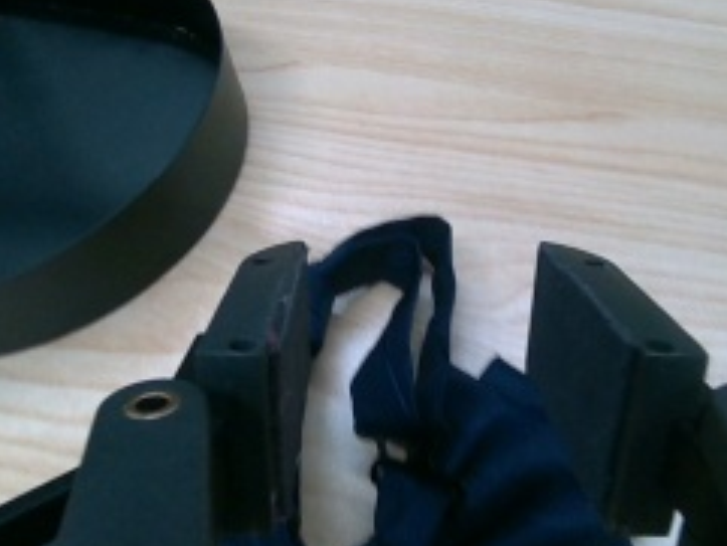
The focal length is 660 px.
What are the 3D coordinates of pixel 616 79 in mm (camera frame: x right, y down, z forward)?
(83, -64, 215)

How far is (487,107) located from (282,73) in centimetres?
7.5

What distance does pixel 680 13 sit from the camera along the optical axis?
230mm

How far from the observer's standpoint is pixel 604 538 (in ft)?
0.44

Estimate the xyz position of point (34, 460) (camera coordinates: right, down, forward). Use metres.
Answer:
(-0.082, 0.047, 0.163)

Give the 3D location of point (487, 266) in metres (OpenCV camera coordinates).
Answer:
(0.034, -0.002, 0.180)

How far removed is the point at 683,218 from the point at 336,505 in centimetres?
12.1

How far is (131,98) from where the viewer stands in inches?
9.17

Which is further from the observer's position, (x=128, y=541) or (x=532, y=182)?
(x=532, y=182)

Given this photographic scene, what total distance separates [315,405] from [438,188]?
0.08m

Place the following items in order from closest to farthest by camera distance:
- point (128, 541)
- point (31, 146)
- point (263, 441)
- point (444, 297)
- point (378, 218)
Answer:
1. point (128, 541)
2. point (263, 441)
3. point (444, 297)
4. point (378, 218)
5. point (31, 146)

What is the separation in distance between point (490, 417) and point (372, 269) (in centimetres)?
5.5

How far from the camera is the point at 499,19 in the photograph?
239 millimetres

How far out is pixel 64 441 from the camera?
165 millimetres

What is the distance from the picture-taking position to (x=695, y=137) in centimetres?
19.7

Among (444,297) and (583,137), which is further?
(583,137)

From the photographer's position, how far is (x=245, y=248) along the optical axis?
0.19 meters

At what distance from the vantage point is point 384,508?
0.429ft

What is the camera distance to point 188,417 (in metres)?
0.07

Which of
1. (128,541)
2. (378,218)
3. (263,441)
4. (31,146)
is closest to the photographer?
(128,541)

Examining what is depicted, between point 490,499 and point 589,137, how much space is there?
12.0 cm

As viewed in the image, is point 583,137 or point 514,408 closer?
point 514,408

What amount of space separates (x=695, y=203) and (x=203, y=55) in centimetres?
17.3
